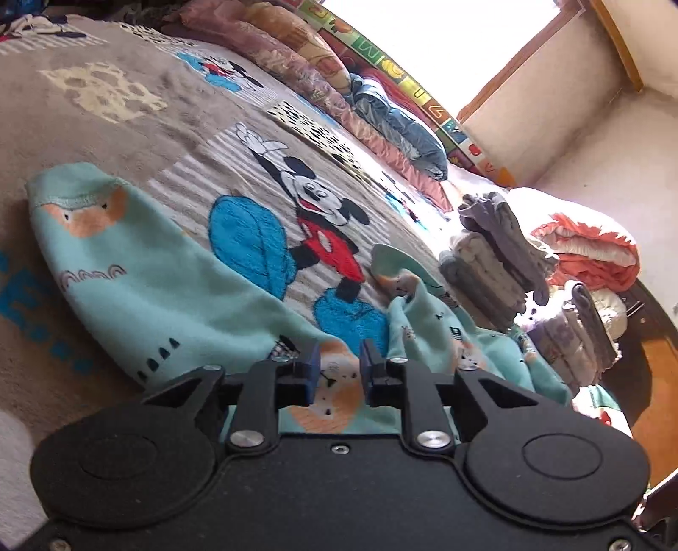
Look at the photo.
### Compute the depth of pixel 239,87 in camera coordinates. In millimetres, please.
around 596 millimeters

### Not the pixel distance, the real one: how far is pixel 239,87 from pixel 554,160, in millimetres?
around 2157 millimeters

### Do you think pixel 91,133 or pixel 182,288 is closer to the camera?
pixel 182,288

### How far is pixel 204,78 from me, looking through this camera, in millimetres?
around 499 millimeters

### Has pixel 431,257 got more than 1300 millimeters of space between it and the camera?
nope

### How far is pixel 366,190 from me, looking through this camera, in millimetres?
around 639 millimeters

